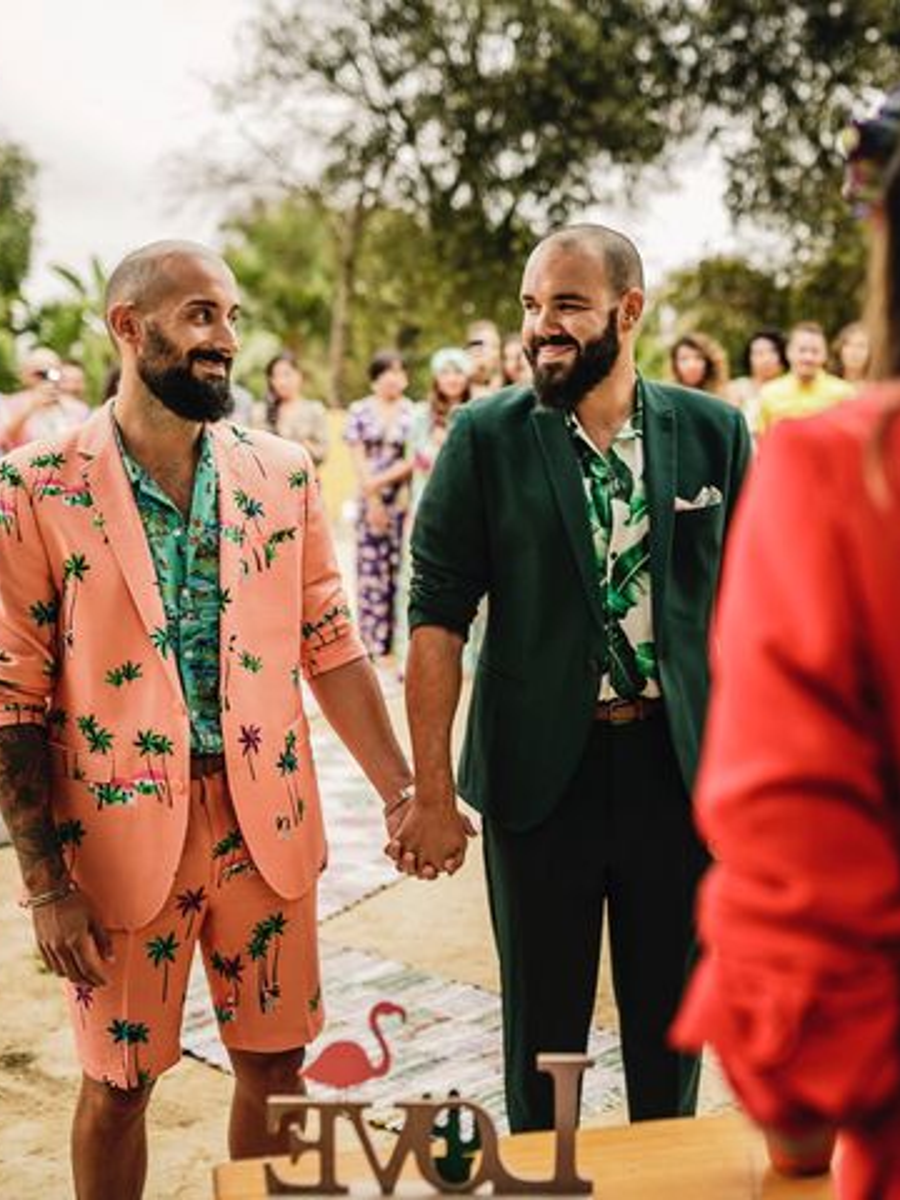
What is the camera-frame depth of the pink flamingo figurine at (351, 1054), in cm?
192.4
